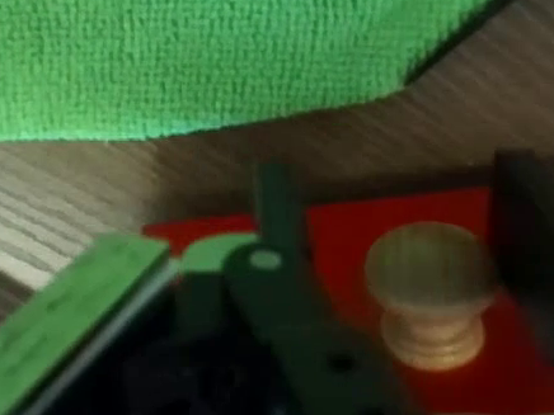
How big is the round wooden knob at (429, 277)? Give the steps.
Actual span ≈ 2.9 cm
Opposite edges: (420, 222), (445, 371)
Span in the image = √((445 - 420)² + (371 - 222)²) = 151 px
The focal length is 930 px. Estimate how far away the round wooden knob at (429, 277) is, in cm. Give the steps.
Distance from the camera = focal length · actual span / span in the image = 930 · 2.9 / 151 = 17.9 cm
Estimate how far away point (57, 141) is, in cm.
21.7
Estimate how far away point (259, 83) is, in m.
0.207
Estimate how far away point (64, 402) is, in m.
0.108
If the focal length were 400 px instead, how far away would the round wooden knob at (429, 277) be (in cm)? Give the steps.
Distance from the camera = focal length · actual span / span in the image = 400 · 2.9 / 151 = 7.7 cm
